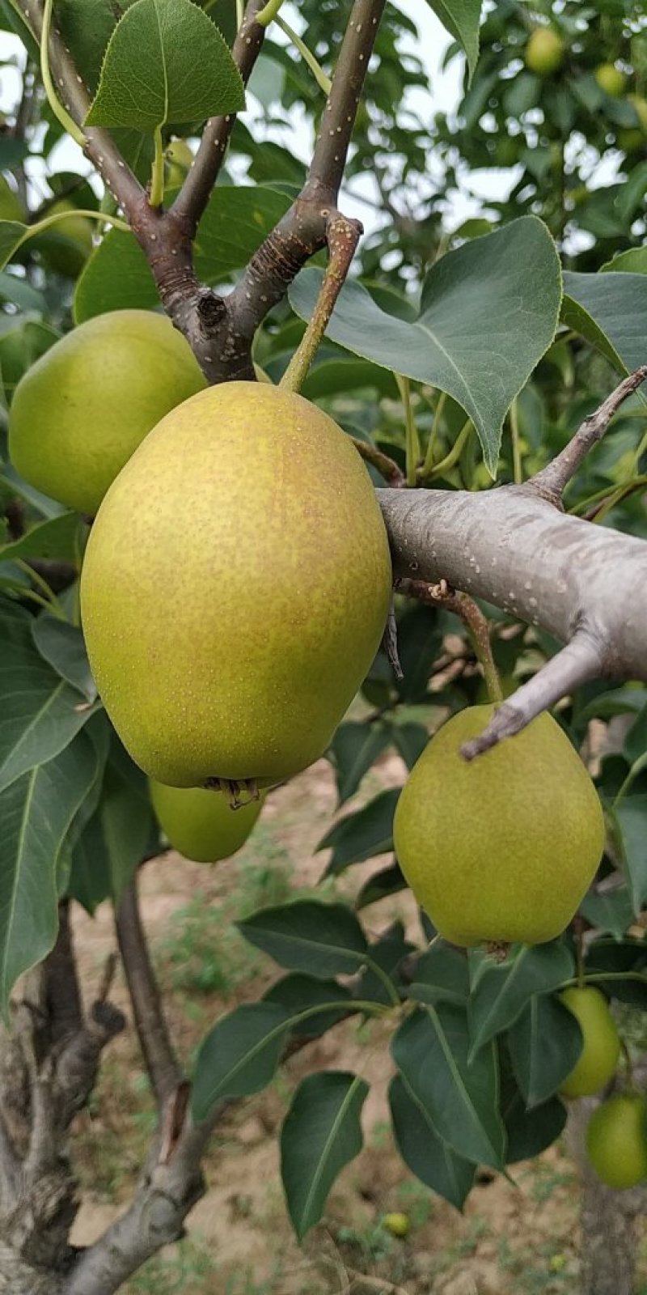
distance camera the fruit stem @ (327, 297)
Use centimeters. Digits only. 39.0
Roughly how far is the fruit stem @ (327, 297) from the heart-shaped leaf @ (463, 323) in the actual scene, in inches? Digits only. 2.2
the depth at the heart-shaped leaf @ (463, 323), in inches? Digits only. 16.8
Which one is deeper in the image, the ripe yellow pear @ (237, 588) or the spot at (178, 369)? spot at (178, 369)
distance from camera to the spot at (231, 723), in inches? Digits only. 14.4
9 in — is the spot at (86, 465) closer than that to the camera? No
